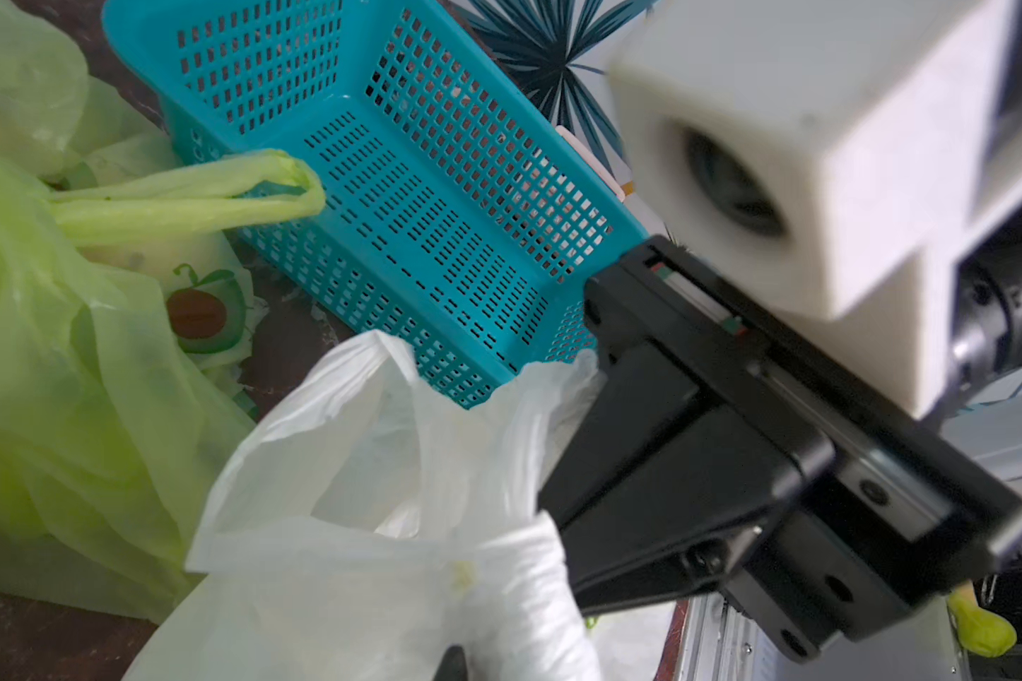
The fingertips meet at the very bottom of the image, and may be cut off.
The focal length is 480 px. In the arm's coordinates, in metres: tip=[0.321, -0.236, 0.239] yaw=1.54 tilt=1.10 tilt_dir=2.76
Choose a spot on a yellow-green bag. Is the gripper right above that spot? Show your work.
Yellow-green bag: pixel (13, 355)
Going straight down, the gripper lands at: (274, 680)
Offset right in the picture: about -0.119 m
Offset up in the picture: about 0.079 m
Picture right, in the arm's axes = (cos(yaw), sin(yaw)) = (cos(1.54), sin(1.54)) = (0.031, 1.000)
Picture up, in the arm's axes = (-sin(yaw), cos(yaw)) = (-1.000, 0.031)
Move = offset right * picture right + offset up * picture up = -0.119 * (0.031, 1.000) + 0.079 * (-1.000, 0.031) = (-0.083, -0.117) m
Goal = tip + move = (0.321, -0.236) + (-0.083, -0.117) = (0.238, -0.353) m
Distance to move = sqrt((-0.083)^2 + (-0.117)^2) = 0.143 m
Lined up (within 0.02 m)? 0.143 >= 0.02, so no
